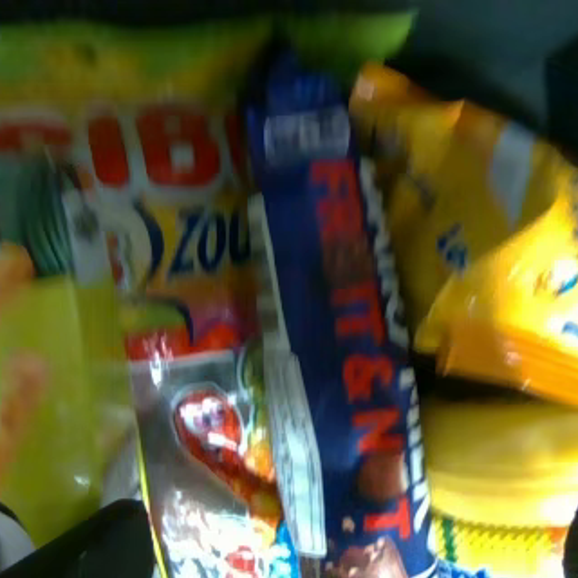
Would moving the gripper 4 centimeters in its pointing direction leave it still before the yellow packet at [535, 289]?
no
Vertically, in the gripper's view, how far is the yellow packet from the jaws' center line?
up 3.1 centimeters
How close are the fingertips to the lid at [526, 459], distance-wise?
about 3.8 centimeters
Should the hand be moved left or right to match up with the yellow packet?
right
